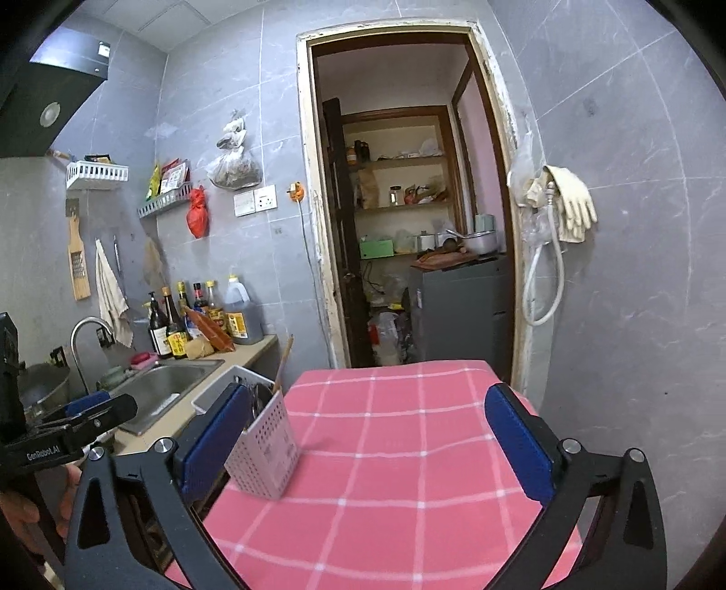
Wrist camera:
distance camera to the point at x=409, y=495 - 12.0 in
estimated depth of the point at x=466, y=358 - 54.5 in
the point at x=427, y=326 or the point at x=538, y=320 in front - the point at x=538, y=320
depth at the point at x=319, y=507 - 11.8 in
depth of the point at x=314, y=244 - 36.8 in
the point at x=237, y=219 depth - 36.5 in
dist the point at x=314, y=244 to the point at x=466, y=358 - 37.9 in
